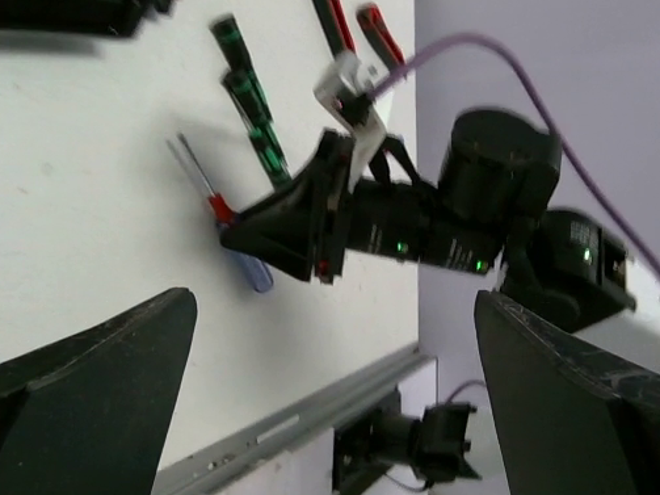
From the viewpoint of this photo, the surface at column 509, row 206 is 0.328 m away.
From the viewpoint of this photo, the surface at column 278, row 424 is 0.502 m away.
From the viewpoint of this photo, the surface at column 74, row 402 is 0.089 m away.
From the viewpoint of this photo, the surface at column 180, row 134 is 0.385 m away.
From the viewpoint of this photo, the surface at column 228, row 436 is 0.434 m away.
From the viewpoint of this photo, the surface at column 218, row 219 is 0.415 m away.
